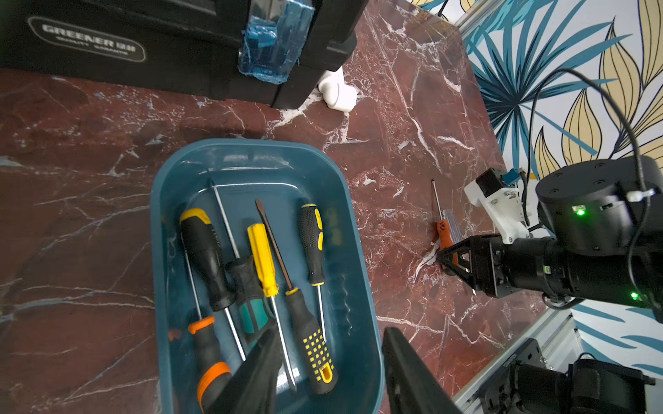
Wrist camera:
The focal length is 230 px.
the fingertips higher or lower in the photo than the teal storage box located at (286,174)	lower
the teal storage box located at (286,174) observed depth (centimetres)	26.2
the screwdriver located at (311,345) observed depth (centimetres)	22.0
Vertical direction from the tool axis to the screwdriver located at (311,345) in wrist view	down
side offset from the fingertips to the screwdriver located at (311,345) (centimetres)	left: 1.8
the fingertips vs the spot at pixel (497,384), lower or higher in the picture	higher
